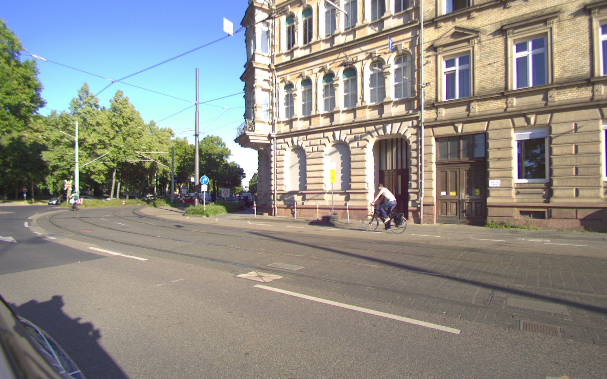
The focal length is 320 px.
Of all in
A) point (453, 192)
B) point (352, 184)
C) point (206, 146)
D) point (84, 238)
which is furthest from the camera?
point (206, 146)

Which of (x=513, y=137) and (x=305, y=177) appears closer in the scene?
(x=513, y=137)

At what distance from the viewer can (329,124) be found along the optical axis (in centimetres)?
1729

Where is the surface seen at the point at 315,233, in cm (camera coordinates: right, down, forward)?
(56, 144, 1041)

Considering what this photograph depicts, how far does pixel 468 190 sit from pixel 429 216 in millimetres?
1931

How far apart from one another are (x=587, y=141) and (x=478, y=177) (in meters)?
3.64

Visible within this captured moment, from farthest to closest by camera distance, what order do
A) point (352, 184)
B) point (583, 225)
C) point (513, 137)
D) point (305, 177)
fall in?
point (305, 177), point (352, 184), point (513, 137), point (583, 225)

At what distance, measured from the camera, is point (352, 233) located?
1056cm

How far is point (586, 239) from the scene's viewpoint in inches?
343

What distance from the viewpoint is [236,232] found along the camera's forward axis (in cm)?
1033

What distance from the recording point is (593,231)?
1002cm

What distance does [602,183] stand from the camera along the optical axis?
36.3 ft

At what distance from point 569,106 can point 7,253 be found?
17594mm

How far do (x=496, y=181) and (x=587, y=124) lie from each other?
11.1ft

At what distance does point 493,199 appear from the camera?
42.2 feet

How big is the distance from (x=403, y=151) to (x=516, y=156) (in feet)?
16.2

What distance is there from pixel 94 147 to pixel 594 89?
172 ft

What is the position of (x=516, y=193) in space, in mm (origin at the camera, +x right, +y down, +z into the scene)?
(8667, 184, 12579)

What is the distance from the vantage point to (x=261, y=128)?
64.4 feet

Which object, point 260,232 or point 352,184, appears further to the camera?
point 352,184

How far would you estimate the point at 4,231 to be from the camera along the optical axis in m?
11.3

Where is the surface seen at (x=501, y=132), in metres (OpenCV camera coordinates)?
(8.25, -2.19, 12.81)

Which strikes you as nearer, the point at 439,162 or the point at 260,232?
the point at 260,232
